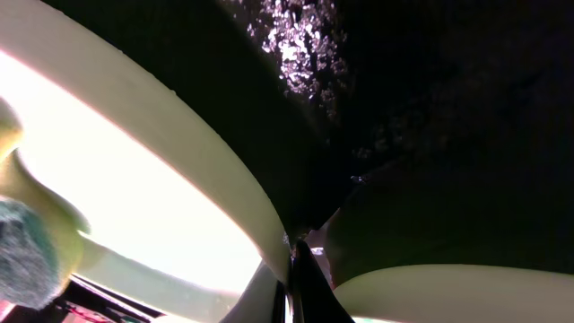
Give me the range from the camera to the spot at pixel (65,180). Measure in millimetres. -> 126 mm
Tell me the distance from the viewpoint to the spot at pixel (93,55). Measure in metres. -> 0.063 m
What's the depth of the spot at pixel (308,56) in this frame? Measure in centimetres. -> 7.3 cm
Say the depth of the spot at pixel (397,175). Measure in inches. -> 3.4 in
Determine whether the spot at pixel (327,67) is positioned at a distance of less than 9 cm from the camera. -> yes
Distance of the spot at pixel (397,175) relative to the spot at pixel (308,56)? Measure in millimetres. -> 42 mm
